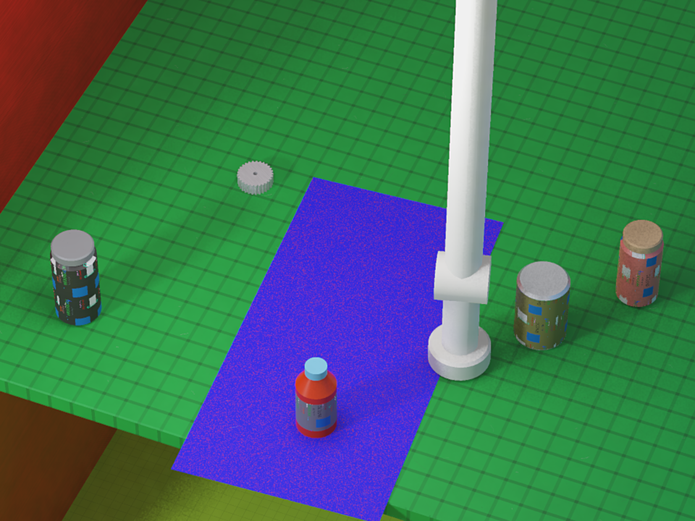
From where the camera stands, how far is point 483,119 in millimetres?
3685

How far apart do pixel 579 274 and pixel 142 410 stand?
0.664 m

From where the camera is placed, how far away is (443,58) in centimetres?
444.1

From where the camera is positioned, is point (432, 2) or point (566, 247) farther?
point (432, 2)

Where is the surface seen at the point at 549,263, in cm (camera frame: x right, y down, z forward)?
(28.0, 0.4, 399.0)

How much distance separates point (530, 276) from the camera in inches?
156.41

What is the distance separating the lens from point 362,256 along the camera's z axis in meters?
4.149

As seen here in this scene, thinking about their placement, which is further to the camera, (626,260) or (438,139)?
(438,139)

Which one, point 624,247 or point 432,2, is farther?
point 432,2

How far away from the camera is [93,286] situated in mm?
4011

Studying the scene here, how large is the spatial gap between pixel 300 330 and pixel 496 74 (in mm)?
605

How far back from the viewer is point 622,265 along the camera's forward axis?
4.037 metres

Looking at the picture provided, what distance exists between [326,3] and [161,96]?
1.078 ft

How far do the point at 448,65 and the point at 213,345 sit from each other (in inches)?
26.40

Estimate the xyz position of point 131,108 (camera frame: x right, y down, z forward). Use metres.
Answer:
(-0.326, -0.229, 4.362)

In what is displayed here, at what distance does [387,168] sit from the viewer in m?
4.274

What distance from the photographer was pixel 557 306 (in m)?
3.964

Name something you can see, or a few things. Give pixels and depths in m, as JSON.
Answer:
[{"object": "gear", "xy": [255, 177], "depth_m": 4.236}]
